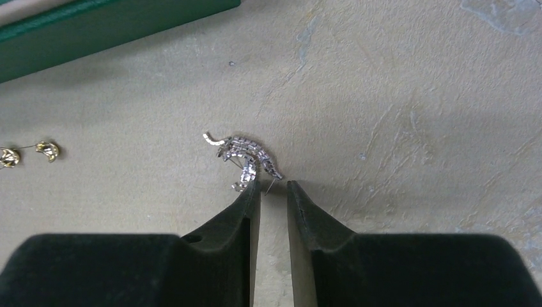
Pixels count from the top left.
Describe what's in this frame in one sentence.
Black gripper fingers are over a curved, sparkly silver piece of jewelry on a worn pale surface, with two small gold-toned pieces at the left and the edge of a green object at the top left.
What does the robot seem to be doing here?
Probably picking up small jewelry
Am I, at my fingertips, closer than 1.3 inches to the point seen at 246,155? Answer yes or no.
yes
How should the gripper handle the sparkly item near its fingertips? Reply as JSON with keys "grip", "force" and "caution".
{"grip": "pinch the body between the fingertips", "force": "low", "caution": "avoid bending thin parts or scraping the stones"}
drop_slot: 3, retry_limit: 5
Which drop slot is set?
Slot 3
